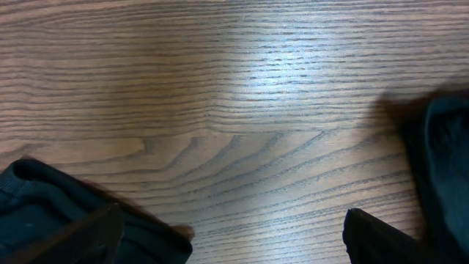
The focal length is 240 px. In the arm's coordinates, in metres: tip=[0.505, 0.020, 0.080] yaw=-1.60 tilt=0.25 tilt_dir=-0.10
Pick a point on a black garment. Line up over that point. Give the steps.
Black garment: pixel (435, 133)
Going straight down, the gripper lands at: (232, 155)
Offset right in the picture ≈ 0.145 m
Offset up in the picture ≈ 0.020 m
Picture right, in the arm's axes = (cos(yaw), sin(yaw)) = (cos(-1.60), sin(-1.60)) = (-0.029, -1.000)
Picture up, in the arm's axes = (-sin(yaw), cos(yaw)) = (1.000, -0.029)
Move = offset right × picture right + offset up × picture up = 0.145 × (-0.029, -1.000) + 0.020 × (1.000, -0.029) = (0.016, -0.146) m
Goal = tip + move = (0.505, 0.020) + (0.016, -0.146) = (0.521, -0.126) m
Distance to move = √(0.016² + (-0.146)²) = 0.147 m
Already lined up (within 0.02 m)? 0.147 ≥ 0.02, so no
